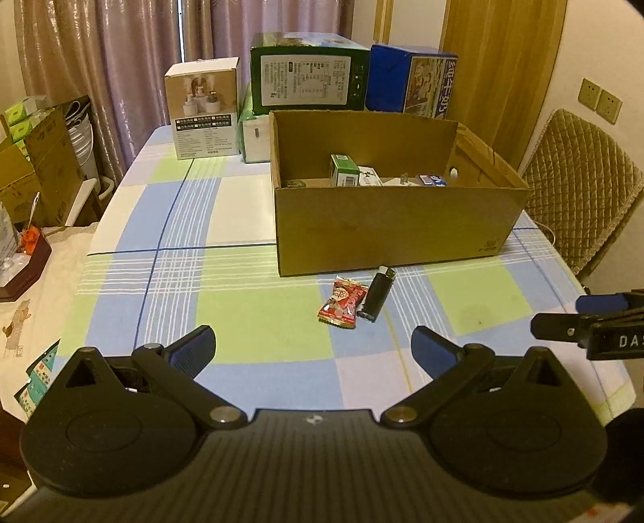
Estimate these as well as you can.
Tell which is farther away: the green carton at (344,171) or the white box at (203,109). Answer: Given the green carton at (344,171) and the white box at (203,109), the farther one from the lens is the white box.
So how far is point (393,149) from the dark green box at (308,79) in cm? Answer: The 3D distance between point (393,149) and the dark green box at (308,79) comes to 19.0 cm.
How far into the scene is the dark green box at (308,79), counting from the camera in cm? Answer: In this image, the depth of the dark green box at (308,79) is roughly 44.4 cm.
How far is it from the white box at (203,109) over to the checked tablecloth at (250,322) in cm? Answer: In the real scene, the white box at (203,109) and the checked tablecloth at (250,322) are separated by 39.8 cm, point to point.
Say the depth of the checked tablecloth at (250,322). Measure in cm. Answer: Relative to the camera, the checked tablecloth at (250,322) sits at a depth of 31.9 cm.
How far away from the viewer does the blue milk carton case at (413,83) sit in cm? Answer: The blue milk carton case at (413,83) has a depth from the camera of 49.5 cm.
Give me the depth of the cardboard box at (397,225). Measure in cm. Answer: The z-distance from the camera to the cardboard box at (397,225) is 32.7 cm.
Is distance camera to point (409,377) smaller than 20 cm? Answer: No.
